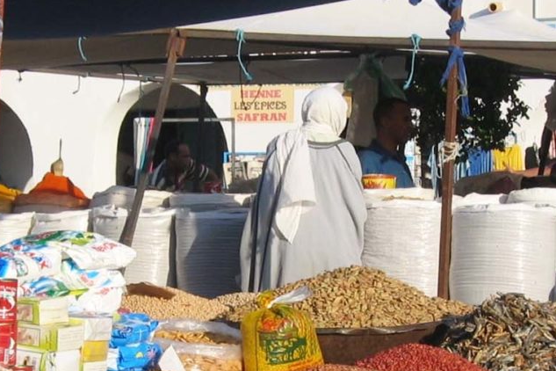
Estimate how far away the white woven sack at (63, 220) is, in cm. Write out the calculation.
Opposite edges: (32, 223), (89, 220)
Real size ≈ 31.9 cm
Apparent size = sqrt((89 - 32)^2 + (223 - 220)^2) = 57 px
Focal length ≈ 1420 px
Distance = focal length * real size / apparent size = 1420 * 31.9 / 57 = 794.7 cm
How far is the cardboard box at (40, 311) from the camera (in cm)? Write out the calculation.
Opposite edges: (17, 312), (69, 310)
Real size ≈ 15.9 cm
Apparent size = sqrt((69 - 17)^2 + (312 - 310)^2) = 52 px
Distance = focal length * real size / apparent size = 1420 * 15.9 / 52 = 434.2 cm
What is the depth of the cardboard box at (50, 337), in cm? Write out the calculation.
Opposite edges: (17, 339), (84, 334)
Real size ≈ 20.7 cm
Apparent size = sqrt((84 - 17)^2 + (339 - 334)^2) = 67 px
Distance = focal length * real size / apparent size = 1420 * 20.7 / 67 = 438.7 cm
